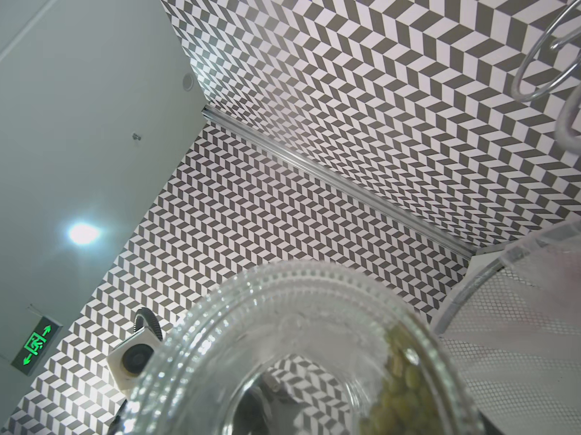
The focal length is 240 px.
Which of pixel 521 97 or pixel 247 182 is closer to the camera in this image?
pixel 521 97

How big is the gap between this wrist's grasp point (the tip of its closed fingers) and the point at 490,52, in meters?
0.398

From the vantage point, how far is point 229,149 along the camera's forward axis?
77.8 centimetres

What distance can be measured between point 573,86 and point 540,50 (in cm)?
6.1

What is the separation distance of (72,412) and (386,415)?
0.898m

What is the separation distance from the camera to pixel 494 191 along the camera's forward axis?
50.5 centimetres

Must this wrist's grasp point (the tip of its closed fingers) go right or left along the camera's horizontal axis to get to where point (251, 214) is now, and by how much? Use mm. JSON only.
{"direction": "left", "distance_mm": 114}

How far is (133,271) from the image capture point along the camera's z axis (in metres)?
0.687

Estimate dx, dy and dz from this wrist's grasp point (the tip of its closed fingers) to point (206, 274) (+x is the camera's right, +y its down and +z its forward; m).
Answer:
(-0.238, 0.100, 0.591)

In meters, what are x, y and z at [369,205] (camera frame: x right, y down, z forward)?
(0.234, -0.032, 0.733)

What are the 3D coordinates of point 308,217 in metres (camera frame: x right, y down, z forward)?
(0.054, 0.002, 0.727)

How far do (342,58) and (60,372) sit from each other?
0.968 m

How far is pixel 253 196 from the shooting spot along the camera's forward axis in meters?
0.741

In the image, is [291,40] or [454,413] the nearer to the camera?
[454,413]

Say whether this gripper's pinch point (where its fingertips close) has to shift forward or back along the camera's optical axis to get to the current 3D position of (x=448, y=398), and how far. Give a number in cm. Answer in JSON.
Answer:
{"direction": "back", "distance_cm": 3.5}

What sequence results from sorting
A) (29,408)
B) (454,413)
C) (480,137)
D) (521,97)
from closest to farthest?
1. (454,413)
2. (521,97)
3. (480,137)
4. (29,408)

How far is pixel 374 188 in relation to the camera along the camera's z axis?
722 millimetres

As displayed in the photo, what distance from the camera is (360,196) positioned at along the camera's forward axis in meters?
0.738

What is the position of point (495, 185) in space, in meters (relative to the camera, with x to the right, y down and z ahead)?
(0.399, -0.059, 0.490)

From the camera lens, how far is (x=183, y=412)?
64 mm

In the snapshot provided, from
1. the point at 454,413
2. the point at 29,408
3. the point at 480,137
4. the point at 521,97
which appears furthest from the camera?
the point at 29,408

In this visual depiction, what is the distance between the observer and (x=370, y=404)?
7.6cm

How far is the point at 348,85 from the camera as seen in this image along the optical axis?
45.6 cm

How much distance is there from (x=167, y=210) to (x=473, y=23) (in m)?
0.754

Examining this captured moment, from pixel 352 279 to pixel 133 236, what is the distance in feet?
2.636
